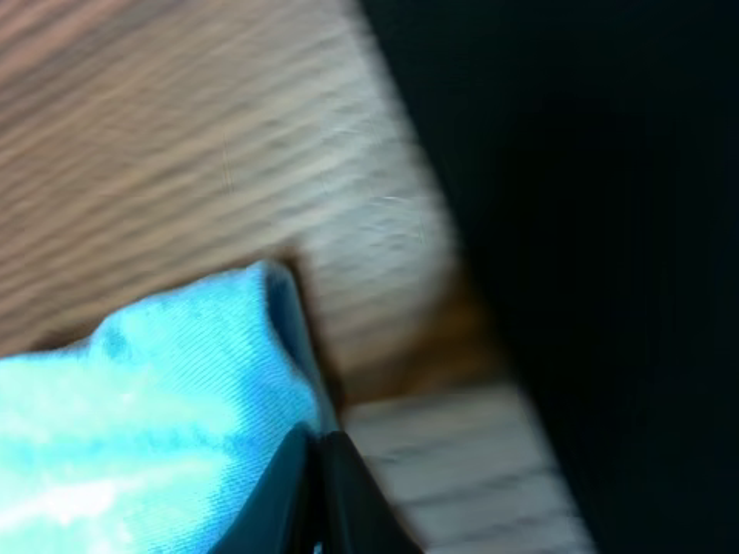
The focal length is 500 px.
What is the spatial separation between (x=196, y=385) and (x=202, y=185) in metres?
0.043

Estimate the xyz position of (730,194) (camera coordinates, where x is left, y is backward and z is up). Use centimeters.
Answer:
(-5.9, -8.8, 1.4)

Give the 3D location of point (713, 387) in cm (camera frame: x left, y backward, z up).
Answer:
(-6.0, -9.5, -1.9)

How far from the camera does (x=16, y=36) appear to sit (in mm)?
103

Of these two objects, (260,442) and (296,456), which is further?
(260,442)

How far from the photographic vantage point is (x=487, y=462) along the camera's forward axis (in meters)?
0.107

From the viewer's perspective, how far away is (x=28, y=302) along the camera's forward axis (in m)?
0.116

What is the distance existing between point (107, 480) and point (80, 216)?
0.205ft

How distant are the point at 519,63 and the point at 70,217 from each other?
101 millimetres

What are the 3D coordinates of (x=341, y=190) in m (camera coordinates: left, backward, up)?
(0.006, -0.099, 0.017)

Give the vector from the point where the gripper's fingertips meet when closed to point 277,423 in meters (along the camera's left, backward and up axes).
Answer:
(0.008, -0.007, 0.004)

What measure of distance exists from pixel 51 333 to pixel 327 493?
8.9cm

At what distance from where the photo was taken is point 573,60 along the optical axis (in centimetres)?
8.7

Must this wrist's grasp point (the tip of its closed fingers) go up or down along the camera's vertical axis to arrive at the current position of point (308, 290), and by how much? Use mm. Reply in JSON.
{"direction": "up", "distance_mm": 32}

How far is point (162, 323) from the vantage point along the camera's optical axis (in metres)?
0.103

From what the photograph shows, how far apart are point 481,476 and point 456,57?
83mm

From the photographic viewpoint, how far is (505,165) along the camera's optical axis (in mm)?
92

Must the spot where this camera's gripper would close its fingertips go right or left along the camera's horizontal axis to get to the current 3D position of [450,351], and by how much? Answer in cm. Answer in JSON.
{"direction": "right", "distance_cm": 2.6}

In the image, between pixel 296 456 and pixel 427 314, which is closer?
pixel 296 456

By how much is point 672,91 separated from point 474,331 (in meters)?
0.052

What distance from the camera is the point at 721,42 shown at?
0.084 meters

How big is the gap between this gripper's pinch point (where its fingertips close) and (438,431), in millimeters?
28

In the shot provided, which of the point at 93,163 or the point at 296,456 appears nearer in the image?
the point at 296,456

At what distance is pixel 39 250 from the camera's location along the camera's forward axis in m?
0.113

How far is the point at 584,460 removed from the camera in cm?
10.1
